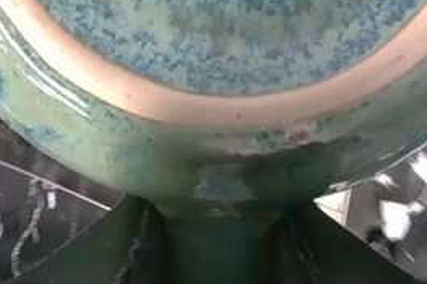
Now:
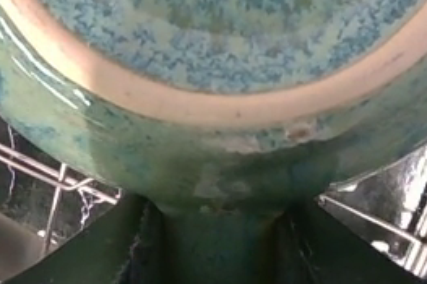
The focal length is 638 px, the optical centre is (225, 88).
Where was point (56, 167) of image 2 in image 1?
hidden
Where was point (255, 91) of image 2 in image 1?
moved
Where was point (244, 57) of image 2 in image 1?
moved
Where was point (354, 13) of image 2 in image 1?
moved
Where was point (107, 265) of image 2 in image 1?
on the gripper
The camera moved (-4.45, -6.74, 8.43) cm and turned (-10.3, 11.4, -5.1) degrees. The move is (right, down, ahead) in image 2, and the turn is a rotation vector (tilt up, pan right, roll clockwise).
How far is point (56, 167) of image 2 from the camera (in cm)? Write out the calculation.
Same point in image 1: hidden, so can't triangulate
Depth by eye ≈ 28.7 cm
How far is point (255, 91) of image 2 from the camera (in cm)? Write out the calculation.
Same point in image 1: it moved, so can't triangulate
Depth by eye ≈ 9.0 cm
